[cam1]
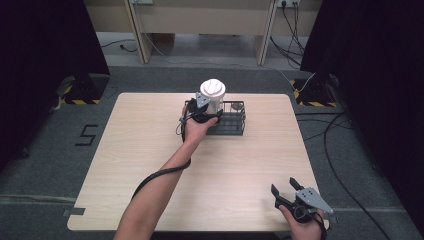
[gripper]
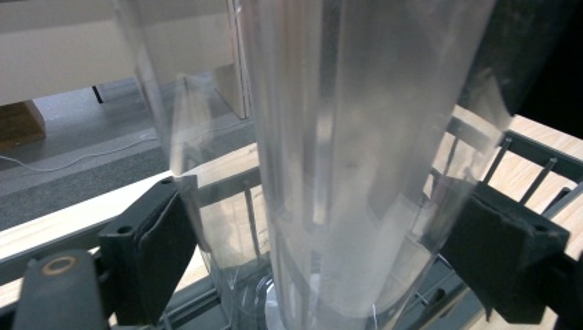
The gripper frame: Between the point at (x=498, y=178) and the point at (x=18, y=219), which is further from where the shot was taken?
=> the point at (x=18, y=219)
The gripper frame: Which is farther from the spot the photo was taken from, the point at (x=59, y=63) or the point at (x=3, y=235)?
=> the point at (x=59, y=63)
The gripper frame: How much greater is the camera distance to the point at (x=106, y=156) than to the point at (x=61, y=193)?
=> 7.7 inches
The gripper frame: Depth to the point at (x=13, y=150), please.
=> 59.3 inches
